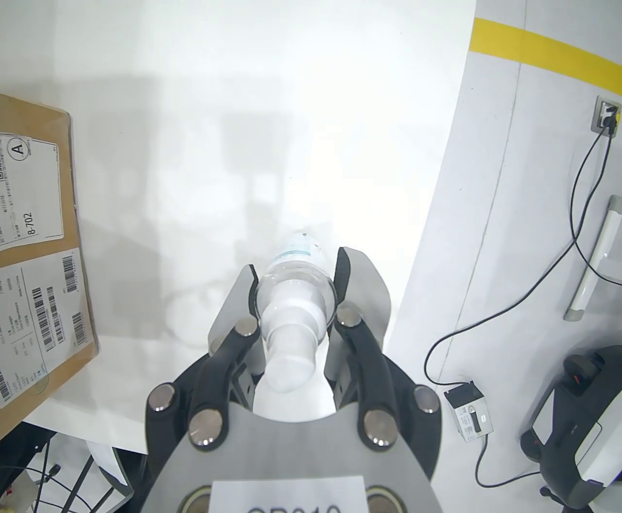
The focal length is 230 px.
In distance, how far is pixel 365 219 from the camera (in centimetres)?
19.9

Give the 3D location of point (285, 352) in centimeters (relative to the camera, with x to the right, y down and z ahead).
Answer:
(-0.6, 3.1, 7.6)

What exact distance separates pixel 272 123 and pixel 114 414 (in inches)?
14.39

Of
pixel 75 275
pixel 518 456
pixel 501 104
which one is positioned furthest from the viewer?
pixel 518 456

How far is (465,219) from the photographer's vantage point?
0.751m

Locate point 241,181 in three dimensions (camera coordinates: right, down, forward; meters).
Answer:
(-0.051, -0.061, 0.191)

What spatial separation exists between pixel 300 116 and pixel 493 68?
876mm

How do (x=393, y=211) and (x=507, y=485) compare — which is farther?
(x=507, y=485)

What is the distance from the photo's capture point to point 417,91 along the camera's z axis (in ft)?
0.559

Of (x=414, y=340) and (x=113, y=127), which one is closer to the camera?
(x=113, y=127)

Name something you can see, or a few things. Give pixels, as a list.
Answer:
- wall socket (604,115)
- clear plastic bottle (297,272)
- black cable (549,270)

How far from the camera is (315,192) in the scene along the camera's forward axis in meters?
0.193

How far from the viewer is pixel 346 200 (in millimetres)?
195

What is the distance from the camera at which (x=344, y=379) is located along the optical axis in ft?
0.270

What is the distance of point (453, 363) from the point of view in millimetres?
892

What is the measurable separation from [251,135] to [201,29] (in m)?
0.083

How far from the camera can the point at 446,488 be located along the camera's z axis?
1112 millimetres

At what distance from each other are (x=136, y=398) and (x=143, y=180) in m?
0.242
